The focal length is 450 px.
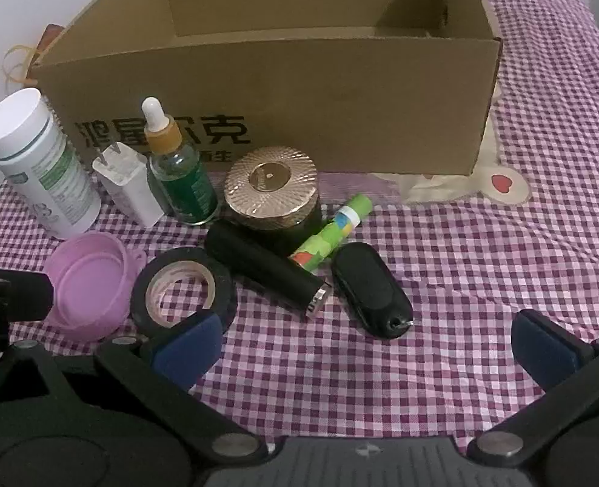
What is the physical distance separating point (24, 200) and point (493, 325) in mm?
293

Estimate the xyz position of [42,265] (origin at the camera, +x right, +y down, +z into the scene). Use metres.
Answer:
(-0.183, 0.019, 0.280)

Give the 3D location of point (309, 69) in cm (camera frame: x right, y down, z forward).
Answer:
(0.4, -9.0, 22.1)

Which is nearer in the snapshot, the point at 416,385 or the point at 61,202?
the point at 416,385

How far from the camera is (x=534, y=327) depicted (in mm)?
103

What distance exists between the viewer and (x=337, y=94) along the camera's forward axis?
0.233m

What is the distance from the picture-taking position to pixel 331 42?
20.4cm

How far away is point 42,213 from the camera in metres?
0.264

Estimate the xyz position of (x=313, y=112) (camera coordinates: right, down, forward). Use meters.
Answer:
(0.007, -0.074, 0.247)

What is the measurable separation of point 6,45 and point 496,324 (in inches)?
40.29

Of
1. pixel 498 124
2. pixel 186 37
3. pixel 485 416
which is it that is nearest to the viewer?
pixel 485 416

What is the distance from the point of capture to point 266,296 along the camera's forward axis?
249mm

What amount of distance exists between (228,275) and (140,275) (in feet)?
0.187

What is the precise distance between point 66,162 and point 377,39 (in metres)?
0.203

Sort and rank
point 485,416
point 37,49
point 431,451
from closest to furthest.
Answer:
point 431,451, point 485,416, point 37,49

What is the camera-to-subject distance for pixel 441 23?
1.174 feet

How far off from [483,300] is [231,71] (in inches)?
7.27

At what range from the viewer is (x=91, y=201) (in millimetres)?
289

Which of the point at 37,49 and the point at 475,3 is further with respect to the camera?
the point at 37,49

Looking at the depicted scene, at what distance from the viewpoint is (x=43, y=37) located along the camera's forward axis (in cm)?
78.9

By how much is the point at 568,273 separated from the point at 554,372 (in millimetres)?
162

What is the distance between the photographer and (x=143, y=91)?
25.0 centimetres

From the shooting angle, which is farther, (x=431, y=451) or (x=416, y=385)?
(x=416, y=385)
